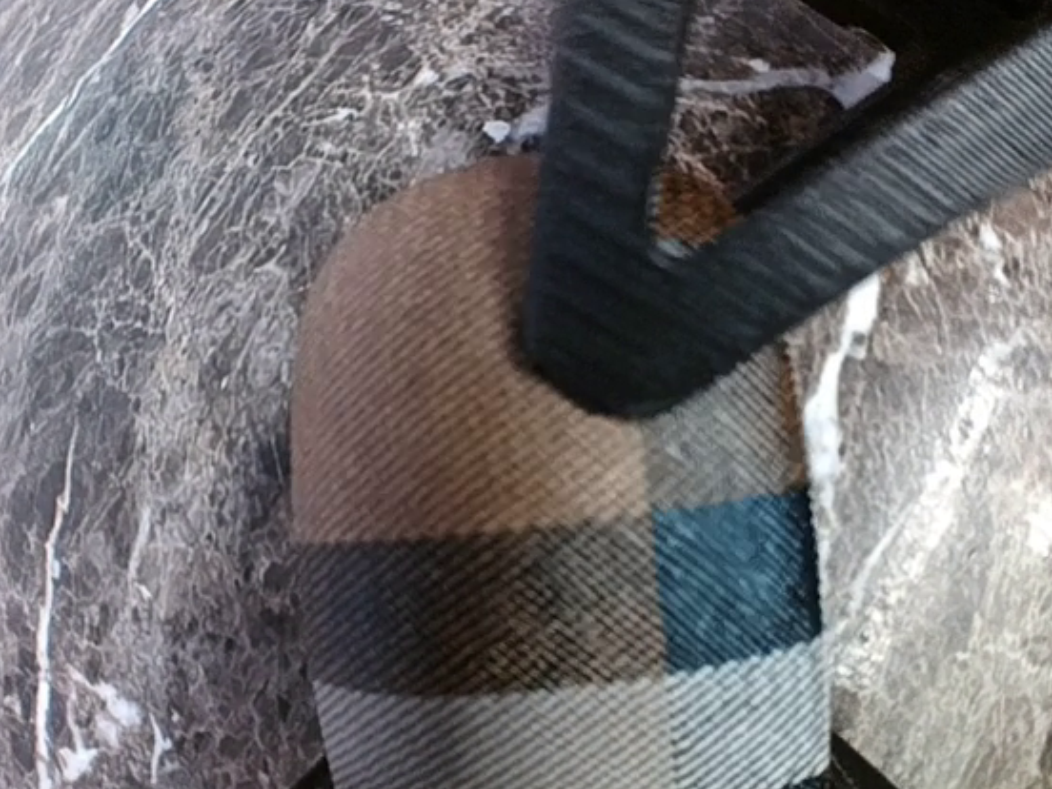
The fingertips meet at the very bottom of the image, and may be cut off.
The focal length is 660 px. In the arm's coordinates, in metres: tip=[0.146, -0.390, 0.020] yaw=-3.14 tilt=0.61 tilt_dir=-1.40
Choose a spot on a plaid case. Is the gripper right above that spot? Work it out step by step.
Plaid case: at (563, 603)
Going straight down, the gripper lands at: (590, 766)
Offset right in the picture: about 0.001 m
Offset up in the picture: about 0.030 m
Picture right, in the arm's axes = (cos(yaw), sin(yaw)) = (cos(-3.14), sin(-3.14)) = (-1.000, -0.002)
Picture up, in the arm's axes = (-sin(yaw), cos(yaw)) = (0.002, -1.000)
Move = offset right * picture right + offset up * picture up = 0.001 * (-1.000, -0.002) + 0.030 * (0.002, -1.000) = (-0.001, -0.030) m
Target = tip + move = (0.146, -0.390) + (-0.001, -0.030) = (0.145, -0.420) m
Distance to move = sqrt((-0.001)^2 + (-0.030)^2) = 0.030 m
Lined up (within 0.02 m)? 0.030 >= 0.02, so no
